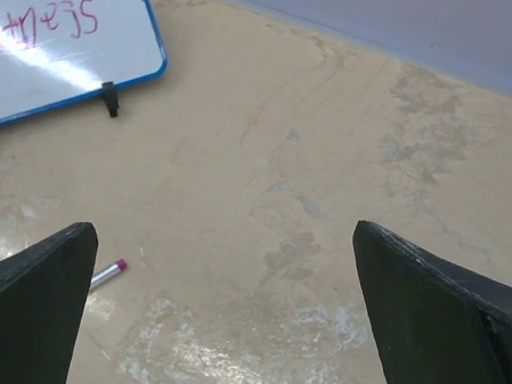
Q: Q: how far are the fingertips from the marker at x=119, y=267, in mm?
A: 303 mm
